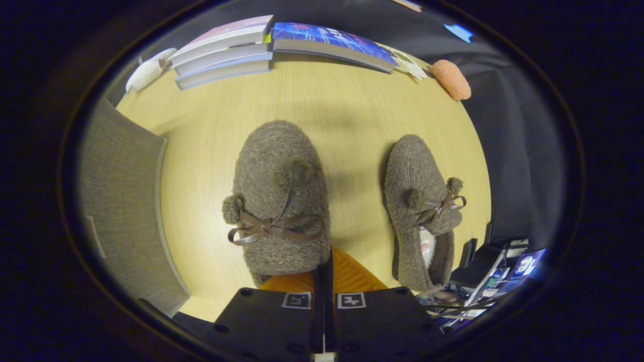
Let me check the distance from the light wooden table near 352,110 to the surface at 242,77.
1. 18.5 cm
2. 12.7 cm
1
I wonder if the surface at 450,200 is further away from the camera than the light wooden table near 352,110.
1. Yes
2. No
2
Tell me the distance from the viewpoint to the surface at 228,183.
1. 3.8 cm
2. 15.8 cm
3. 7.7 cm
2
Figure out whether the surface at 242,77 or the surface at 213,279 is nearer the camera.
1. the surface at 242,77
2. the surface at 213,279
2
